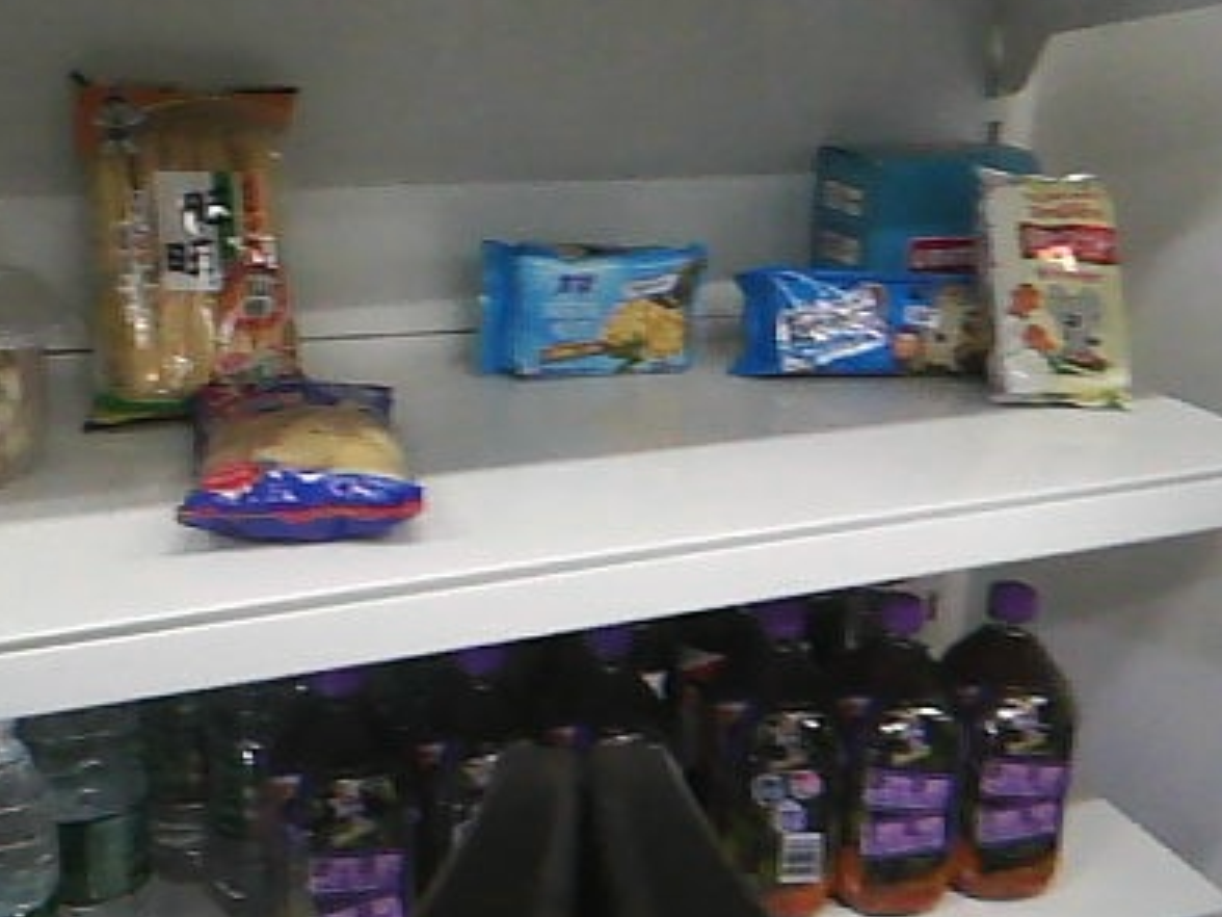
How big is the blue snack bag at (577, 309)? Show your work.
Real size ≈ 14.1 cm
Edge pixels: (481, 308), (690, 311)
Apparent size = √((690 - 481)² + (311 - 308)²) = 209 px
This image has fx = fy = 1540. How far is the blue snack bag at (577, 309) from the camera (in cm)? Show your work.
Depth = focal length × real size / apparent size = 1540 × 14.1 / 209 = 103.9 cm
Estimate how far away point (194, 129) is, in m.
0.909
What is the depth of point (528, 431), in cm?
92.1
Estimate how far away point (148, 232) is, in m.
0.892
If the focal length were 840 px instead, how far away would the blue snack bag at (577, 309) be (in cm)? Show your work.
Depth = focal length × real size / apparent size = 840 × 14.1 / 209 = 56.7 cm
